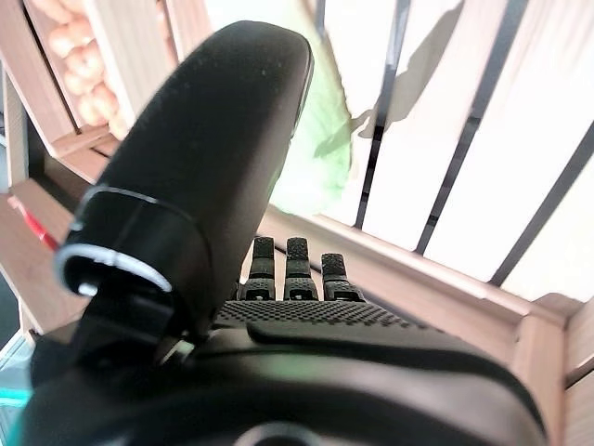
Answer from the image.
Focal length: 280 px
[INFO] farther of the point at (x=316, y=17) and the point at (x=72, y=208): point at (x=72, y=208)
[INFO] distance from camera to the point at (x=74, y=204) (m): 0.506
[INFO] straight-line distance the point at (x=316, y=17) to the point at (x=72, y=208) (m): 0.491
